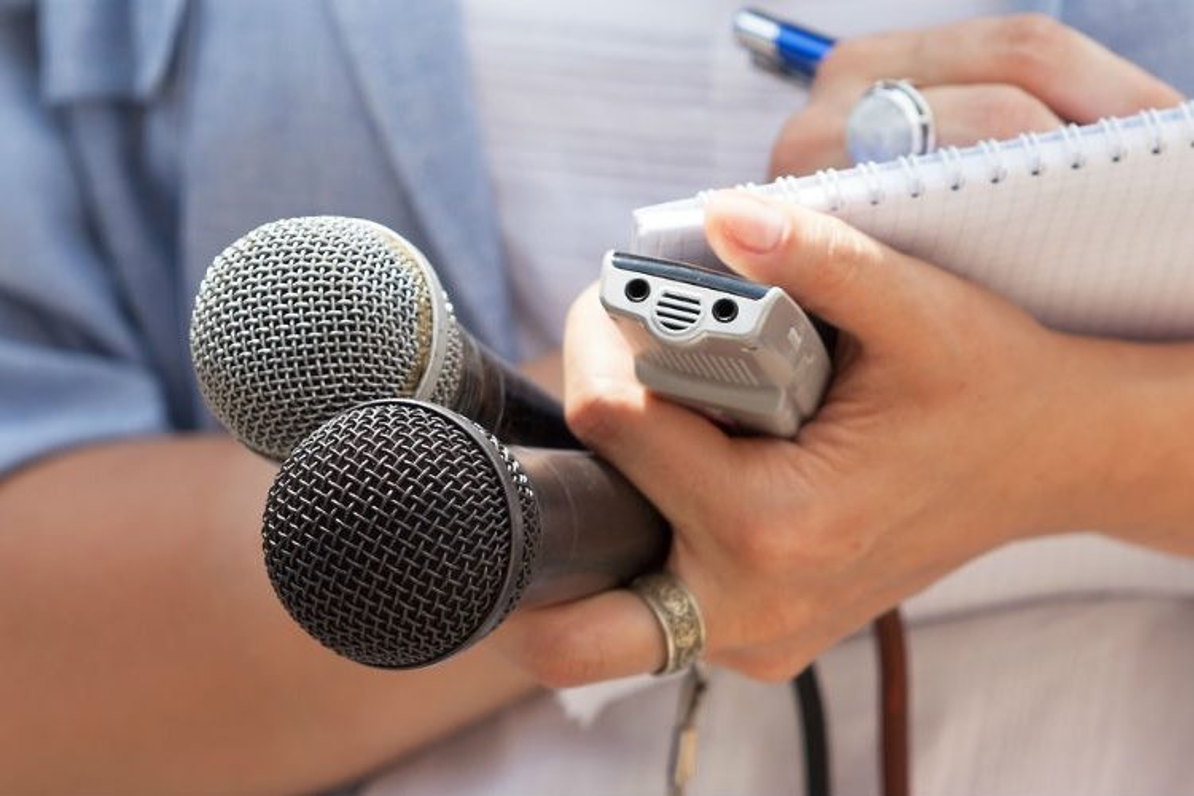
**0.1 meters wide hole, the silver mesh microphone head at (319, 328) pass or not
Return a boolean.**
true

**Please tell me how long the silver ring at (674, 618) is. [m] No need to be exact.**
0.02 meters

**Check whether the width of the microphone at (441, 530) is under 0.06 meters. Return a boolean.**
true

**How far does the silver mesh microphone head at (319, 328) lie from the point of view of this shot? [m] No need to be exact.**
0.40 meters

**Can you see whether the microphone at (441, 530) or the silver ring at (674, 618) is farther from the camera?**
the silver ring

